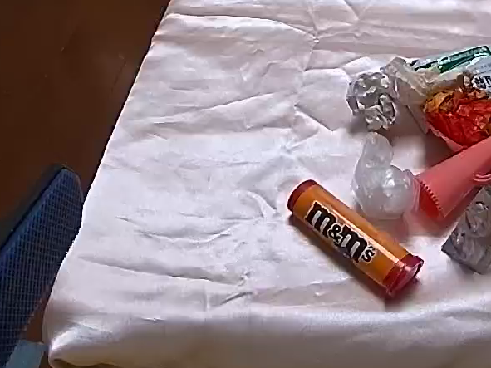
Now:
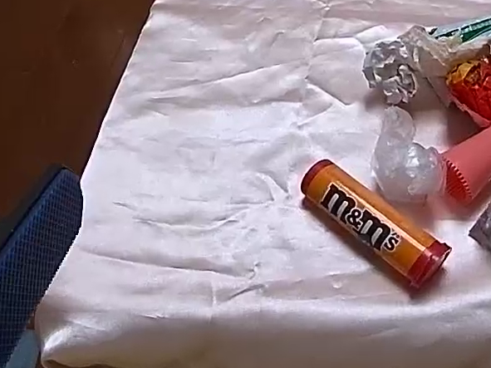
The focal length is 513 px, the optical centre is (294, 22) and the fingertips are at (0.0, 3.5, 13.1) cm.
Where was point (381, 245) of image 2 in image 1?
[359, 257]
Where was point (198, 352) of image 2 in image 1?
[193, 353]
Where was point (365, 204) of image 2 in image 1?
[345, 221]
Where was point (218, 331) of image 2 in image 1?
[210, 333]
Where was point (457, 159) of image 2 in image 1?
[430, 180]
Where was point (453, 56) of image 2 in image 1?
[429, 87]
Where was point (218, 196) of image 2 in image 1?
[213, 212]
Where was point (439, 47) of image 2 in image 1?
[417, 78]
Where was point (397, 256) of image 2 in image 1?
[373, 267]
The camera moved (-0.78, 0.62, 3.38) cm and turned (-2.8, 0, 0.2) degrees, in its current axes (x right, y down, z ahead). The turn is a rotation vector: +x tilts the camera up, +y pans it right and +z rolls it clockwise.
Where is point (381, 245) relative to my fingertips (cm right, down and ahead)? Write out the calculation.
Match in image 1: (359, 257)
Lens distortion: noticeable, but triangulation still works here
Corrected for the turn = (359, 257) rotated by (2.8, 0, -0.2) degrees = (358, 227)
Shift in x = 358 − 381 = -23 px
Pixels from centre = 358 − 294 = 64 px
Depth = (focal length × move right − pixels from centre × move ahead) ÷ shift = (513 × (-0.78) − 64 × 3.38) ÷ (-23) = (-400.14 − 216.32) ÷ (-23) = -616.46 ÷ (-23) = 26.8 cm
Right of the camera ≈ 4.9 cm
Down from the camera ≈ 12.6 cm
From the fingertips = (right, down, depth) − fingertips = (4.9, 12.6, 26.8) − (0.0, 3.5, 13.1) = (4.9, 9.1, 13.7) cm
Is that point where the fingertips would close? no
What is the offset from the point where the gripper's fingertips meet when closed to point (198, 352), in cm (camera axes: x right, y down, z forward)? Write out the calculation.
Match in image 1: (193, 353)
Lens distortion: too large to triangulate
Depth by eye ≈ 24.2 cm
Right of the camera ≈ -5.4 cm
Down from the camera ≈ 18.6 cm
From the fingertips = (right, down, depth) − fingertips = (-5.4, 18.6, 24.2) − (0.0, 3.5, 13.1) = (-5.4, 15.1, 11.1) cm
Is that point where the fingertips would close? no
